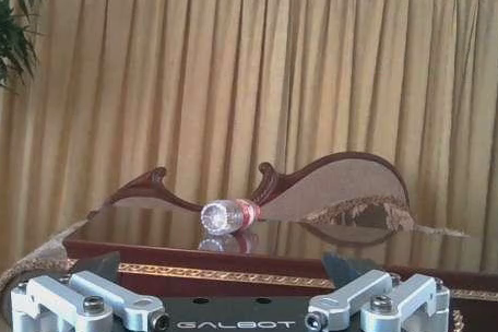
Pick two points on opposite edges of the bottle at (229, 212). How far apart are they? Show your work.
Real size ~ 5.7 cm
Endpoints: (229, 200), (231, 232)
Size in pixels = sqrt((231 - 229)**2 + (232 - 200)**2) = 32 px
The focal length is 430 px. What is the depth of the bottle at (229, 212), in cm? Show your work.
Distance = focal length * real size / size in pixels = 430 * 5.7 / 32 = 76.6 cm
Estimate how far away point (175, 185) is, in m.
2.776
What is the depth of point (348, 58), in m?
2.896
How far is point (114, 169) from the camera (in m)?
2.766
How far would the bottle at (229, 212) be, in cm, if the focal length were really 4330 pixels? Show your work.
Distance = focal length * real size / size in pixels = 4330 * 5.7 / 32 = 771.3 cm
